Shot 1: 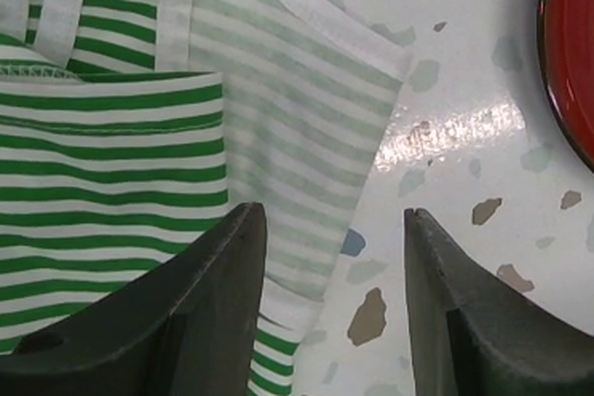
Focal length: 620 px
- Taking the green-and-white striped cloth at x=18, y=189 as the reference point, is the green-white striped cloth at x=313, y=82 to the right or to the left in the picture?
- Right
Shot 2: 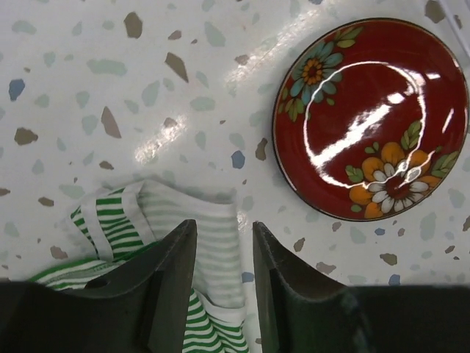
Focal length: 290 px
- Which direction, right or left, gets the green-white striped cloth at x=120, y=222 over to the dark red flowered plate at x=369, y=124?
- Right
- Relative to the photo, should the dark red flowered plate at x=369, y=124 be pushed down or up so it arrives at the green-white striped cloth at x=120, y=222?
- Down
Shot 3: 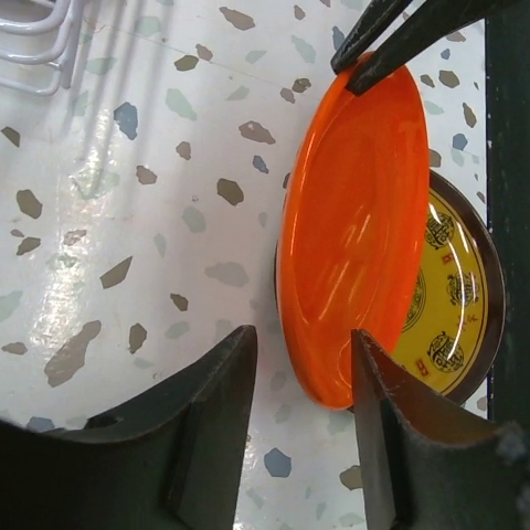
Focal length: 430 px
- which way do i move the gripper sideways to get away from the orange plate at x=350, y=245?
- Left
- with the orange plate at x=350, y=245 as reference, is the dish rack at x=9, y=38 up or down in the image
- Up
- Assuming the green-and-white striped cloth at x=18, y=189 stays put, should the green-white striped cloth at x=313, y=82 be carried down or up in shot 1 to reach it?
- Down
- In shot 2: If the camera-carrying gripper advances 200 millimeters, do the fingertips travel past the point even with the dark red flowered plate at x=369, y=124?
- Yes
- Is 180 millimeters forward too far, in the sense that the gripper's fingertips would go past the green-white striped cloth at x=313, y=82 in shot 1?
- Yes
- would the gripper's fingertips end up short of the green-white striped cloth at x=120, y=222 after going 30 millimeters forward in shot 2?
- Yes
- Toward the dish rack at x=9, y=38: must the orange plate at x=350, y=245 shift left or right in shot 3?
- Left
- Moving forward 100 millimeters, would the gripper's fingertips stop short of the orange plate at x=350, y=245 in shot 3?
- No
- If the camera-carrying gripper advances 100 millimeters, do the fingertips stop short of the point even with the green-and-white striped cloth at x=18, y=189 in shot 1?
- No
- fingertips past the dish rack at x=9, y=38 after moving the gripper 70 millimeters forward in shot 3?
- No
